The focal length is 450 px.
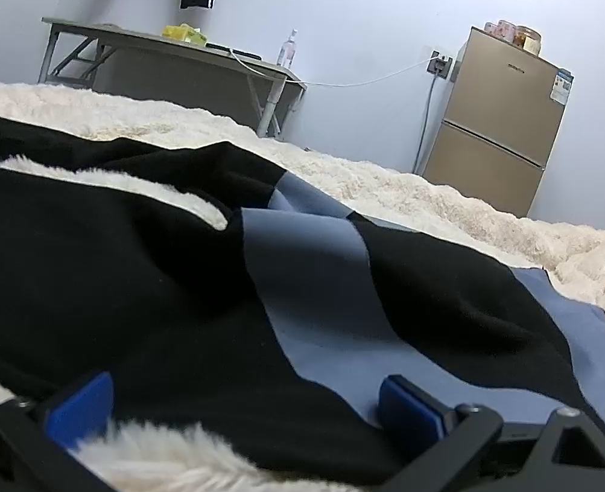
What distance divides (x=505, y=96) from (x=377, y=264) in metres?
1.311

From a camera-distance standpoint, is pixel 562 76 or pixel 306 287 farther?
pixel 562 76

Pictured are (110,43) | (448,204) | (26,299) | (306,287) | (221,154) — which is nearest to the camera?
(26,299)

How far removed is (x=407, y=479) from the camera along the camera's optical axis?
6.7 centimetres

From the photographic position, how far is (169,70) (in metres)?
1.721

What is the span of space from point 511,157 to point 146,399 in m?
1.371

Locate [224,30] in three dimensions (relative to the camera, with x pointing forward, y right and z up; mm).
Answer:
(1659, -292, 881)

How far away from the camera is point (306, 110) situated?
169.4 centimetres

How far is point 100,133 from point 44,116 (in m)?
0.081

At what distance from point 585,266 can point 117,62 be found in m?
1.884

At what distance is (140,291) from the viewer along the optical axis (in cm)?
14.6

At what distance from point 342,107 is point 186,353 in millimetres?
1656

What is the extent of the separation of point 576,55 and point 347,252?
191.9 cm

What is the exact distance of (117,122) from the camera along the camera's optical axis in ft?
1.722

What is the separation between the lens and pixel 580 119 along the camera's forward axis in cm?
152.4

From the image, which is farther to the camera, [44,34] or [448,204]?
[44,34]

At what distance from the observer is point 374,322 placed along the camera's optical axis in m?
0.159

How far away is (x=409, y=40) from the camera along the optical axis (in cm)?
158.9

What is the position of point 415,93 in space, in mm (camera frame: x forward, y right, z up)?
(1630, 448, 588)

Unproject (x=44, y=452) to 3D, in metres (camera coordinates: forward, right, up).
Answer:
(0.063, -0.045, -0.036)

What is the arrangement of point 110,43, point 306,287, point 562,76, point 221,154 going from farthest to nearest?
point 110,43 → point 562,76 → point 221,154 → point 306,287

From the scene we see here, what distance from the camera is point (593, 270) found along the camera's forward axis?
0.575 m

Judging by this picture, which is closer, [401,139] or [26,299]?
[26,299]
